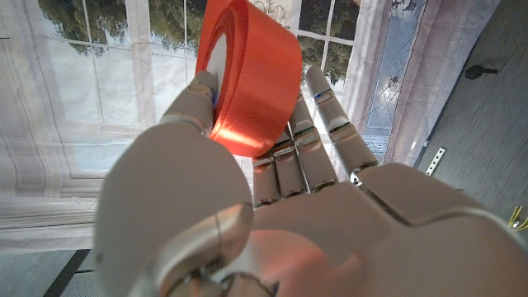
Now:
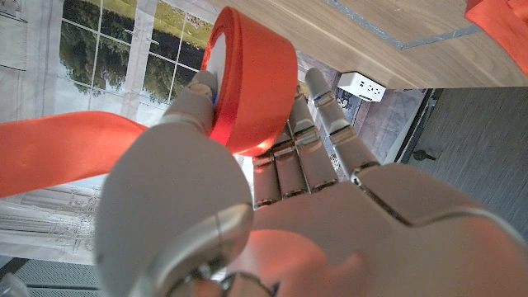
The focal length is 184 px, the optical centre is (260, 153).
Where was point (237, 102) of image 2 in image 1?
moved
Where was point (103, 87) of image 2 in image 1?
[104, 42]
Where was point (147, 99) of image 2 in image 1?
[159, 47]
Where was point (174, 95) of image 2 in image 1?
[191, 34]
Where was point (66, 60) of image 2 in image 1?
[50, 12]
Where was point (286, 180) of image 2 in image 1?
moved
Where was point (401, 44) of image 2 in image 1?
out of view
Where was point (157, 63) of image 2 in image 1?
out of view
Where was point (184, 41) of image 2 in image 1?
out of view
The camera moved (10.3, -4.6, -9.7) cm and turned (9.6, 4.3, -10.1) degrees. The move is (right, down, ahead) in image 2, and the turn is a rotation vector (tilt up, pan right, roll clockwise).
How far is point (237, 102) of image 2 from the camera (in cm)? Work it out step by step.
Match in image 1: it moved, so can't triangulate
Depth ≈ 9.1 cm
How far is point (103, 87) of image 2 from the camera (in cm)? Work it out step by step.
Match in image 1: (104, 42)
Lens distortion: small, but non-square pixels can throw off triangulation
Depth ≈ 50.1 cm
